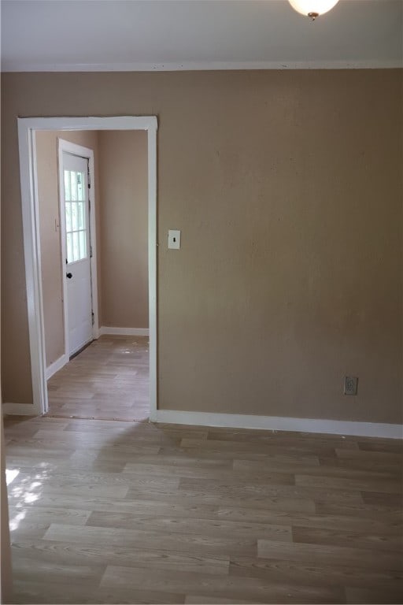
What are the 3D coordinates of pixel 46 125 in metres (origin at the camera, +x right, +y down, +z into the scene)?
(-1.06, -1.20, 3.37)

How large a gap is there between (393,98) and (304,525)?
2.59m

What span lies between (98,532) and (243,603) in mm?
797

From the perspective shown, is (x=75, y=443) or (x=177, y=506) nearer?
(x=177, y=506)

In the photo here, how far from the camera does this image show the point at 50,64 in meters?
3.27

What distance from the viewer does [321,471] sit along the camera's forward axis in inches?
118

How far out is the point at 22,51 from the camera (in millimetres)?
3020

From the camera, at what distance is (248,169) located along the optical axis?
329cm

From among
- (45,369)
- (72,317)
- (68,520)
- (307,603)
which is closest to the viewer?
(307,603)

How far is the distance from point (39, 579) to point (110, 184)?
14.1 feet

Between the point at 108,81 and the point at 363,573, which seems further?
the point at 108,81

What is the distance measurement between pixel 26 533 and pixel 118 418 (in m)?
1.31

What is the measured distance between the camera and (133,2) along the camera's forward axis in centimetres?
228

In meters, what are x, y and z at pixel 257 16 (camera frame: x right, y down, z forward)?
(0.27, -1.38, 2.40)

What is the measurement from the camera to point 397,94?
3.12m

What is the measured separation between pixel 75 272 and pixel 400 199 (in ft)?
10.7

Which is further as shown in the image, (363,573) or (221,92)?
(221,92)

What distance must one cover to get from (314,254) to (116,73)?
1.77m

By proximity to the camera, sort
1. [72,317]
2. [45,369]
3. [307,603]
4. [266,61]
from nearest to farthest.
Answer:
[307,603]
[266,61]
[45,369]
[72,317]

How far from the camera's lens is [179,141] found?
3.31 meters

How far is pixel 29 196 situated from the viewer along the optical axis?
11.4 feet

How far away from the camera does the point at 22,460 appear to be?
309cm

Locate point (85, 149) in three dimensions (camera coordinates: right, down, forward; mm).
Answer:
(-1209, -1594, 5160)
